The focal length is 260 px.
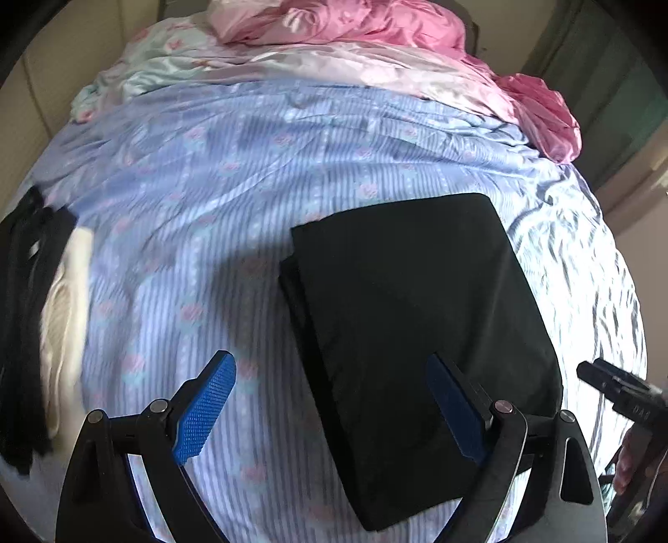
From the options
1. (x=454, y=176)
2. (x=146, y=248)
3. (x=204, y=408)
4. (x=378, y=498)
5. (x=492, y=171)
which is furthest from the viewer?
(x=492, y=171)

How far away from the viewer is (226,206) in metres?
0.22

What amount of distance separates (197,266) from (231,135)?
6.02 inches

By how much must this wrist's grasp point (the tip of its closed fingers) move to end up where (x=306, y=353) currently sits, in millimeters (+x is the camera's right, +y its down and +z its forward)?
(-18, 18, 55)

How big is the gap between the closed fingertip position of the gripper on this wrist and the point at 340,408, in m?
0.06

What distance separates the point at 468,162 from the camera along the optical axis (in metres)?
0.31

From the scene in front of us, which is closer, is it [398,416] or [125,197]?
[398,416]

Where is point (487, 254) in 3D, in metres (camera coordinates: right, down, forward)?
(0.163, -0.030, 0.229)

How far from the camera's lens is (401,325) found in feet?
0.62

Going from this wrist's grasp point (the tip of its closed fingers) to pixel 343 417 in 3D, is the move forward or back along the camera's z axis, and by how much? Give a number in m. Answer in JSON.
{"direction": "forward", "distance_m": 0.024}

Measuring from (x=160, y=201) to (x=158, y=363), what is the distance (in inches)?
6.38

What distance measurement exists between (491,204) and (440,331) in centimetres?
17.7

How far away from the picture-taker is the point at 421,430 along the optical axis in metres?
0.16

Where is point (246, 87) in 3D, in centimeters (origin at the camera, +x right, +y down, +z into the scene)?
(-13.1, -30.6, 30.0)

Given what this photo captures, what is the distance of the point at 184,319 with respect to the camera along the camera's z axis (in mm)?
185

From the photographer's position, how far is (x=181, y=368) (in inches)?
6.68

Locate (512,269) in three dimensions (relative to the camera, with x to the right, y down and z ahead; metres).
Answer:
(0.206, -0.016, 0.238)

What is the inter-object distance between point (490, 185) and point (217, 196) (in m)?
0.36

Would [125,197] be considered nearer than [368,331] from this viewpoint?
No

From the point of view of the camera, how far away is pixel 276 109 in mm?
235

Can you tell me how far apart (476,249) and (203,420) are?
0.26 m

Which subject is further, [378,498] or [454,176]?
[454,176]

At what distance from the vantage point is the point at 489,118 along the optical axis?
399 mm

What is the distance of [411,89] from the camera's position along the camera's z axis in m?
0.34

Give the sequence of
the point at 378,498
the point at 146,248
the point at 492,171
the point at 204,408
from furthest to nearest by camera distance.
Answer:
1. the point at 492,171
2. the point at 146,248
3. the point at 378,498
4. the point at 204,408

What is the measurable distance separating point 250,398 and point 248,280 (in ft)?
0.32

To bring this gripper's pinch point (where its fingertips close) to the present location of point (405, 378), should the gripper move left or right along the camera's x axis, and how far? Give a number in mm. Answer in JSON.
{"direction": "right", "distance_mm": 56}
